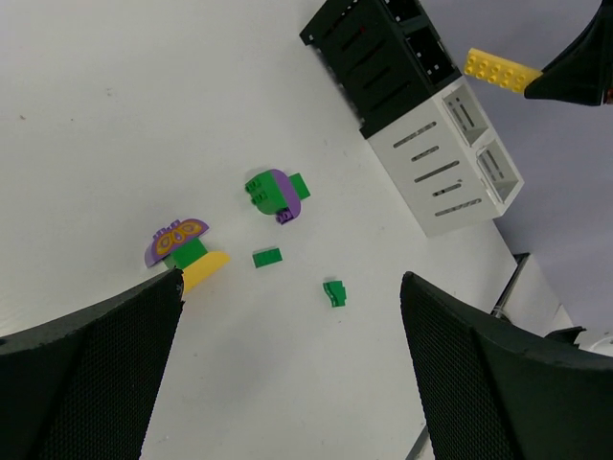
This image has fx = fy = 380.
Starting from the middle of the photo, should the arm slide right or left to avoid the yellow lego brick at pixel (508, 74)?
Left
Ignoring the half of the frame that the yellow lego brick at pixel (508, 74) is missing from, which half remains to look at, right or left?
Right
Which image direction, right or left, takes a centred tool toward the green brick at pixel (184, 256)?
Left
If a gradient fades the image to black at its bottom edge, which of the green brick at pixel (184, 256) or the yellow lego brick at pixel (508, 74) would be dimmed more?
The green brick
